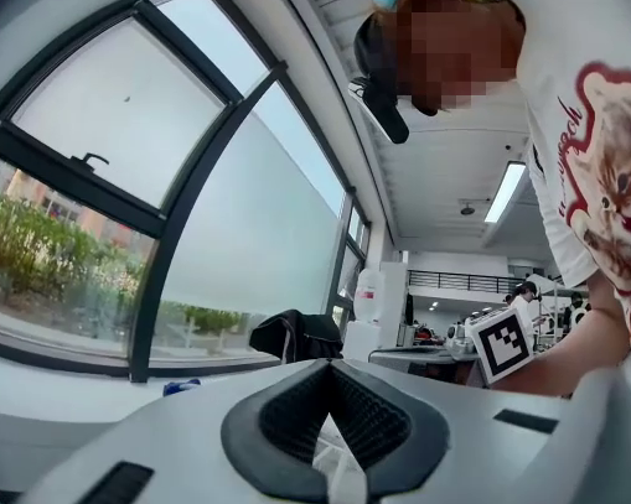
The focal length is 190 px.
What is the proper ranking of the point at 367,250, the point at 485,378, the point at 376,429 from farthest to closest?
the point at 367,250 → the point at 485,378 → the point at 376,429

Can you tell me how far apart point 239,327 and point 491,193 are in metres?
3.691

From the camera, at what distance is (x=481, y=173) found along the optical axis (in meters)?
1.980

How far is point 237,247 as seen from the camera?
3.722ft

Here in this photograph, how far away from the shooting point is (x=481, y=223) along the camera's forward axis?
286.9 centimetres

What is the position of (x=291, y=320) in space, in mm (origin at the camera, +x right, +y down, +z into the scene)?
(-112, 313, 826)

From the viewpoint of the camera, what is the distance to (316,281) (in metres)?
1.980

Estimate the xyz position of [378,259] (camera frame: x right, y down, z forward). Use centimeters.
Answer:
(109.4, 12.2, 312.2)

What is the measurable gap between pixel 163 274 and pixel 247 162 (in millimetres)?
856

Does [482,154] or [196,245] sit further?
[482,154]

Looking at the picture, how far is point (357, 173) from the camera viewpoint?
7.898 ft

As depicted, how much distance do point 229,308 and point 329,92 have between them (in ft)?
6.389

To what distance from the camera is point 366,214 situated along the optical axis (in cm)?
331.2

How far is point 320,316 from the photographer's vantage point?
1.006 m

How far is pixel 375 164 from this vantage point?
90.08 inches

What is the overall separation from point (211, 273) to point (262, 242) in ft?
1.421

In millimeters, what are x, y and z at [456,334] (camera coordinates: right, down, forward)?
(190, 111, 198)

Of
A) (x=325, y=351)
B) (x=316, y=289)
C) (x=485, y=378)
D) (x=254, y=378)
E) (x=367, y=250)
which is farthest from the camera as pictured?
(x=367, y=250)

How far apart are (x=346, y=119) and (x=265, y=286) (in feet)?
5.779

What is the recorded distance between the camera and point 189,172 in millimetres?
789

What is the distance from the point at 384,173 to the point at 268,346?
2797 millimetres

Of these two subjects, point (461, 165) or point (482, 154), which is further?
point (461, 165)

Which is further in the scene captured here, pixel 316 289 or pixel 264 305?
pixel 316 289
